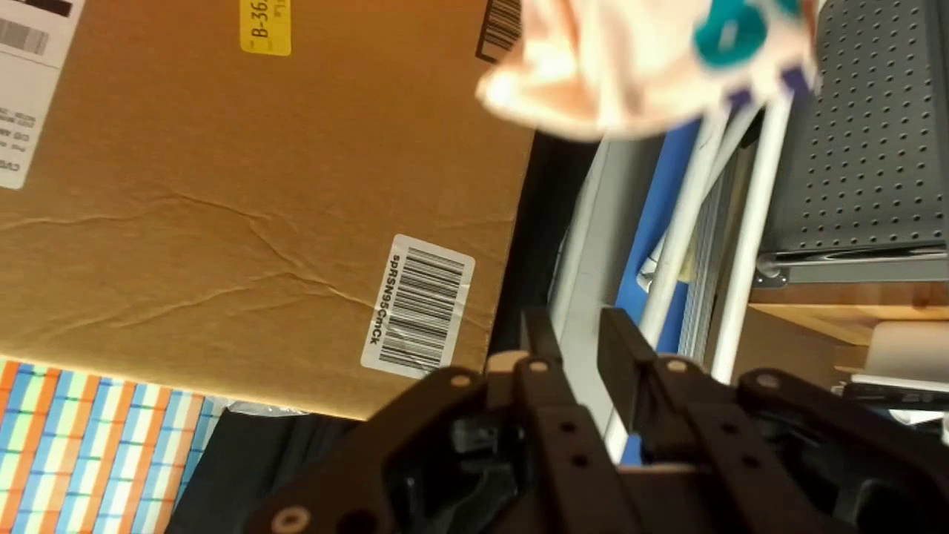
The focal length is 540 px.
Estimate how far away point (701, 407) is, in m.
0.10
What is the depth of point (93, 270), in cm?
25.6
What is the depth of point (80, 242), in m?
0.26
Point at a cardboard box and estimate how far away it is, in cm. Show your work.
Pixel: (239, 169)
Edges: (265, 55), (265, 402)
Apparent size = 402 - 55 = 347 px
True size ≈ 18.3 cm
Distance = focal length × true size / apparent size = 540 × 18.3 / 347 = 28.5 cm
